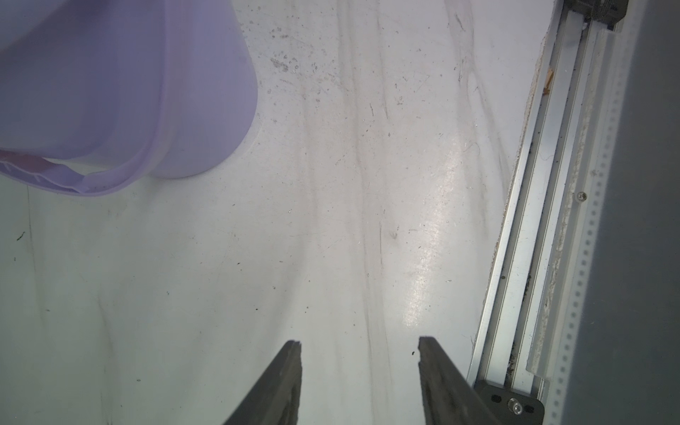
Tell me the distance from the viewpoint to the rail near column 534, row 221. [cm] A rough figure will do. Leave out the unit. 26
17cm: is the spot at column 230, row 207 farther than that from the camera? True or false? true
What's the camera's distance to the spot at column 69, row 279? [cm] A rough figure will do. Leave out the unit. 21
Estimate depth: the spot at column 565, row 89. [cm] A rough figure will do. Leave out the unit. 27
Tell me if the spot at column 476, row 242 is nearer to the camera than 20cm. True or false? false
Can you tell how far the spot at column 322, row 175 is from the camera? [cm] A rough figure will do. Leave out the unit. 24
What's the distance to the spot at column 233, row 208 from the camera position? [cm] A rough figure will do. Leave out the unit. 23
what depth is the spot at column 277, row 64 at
[cm] A rough figure will do. Leave out the unit. 24
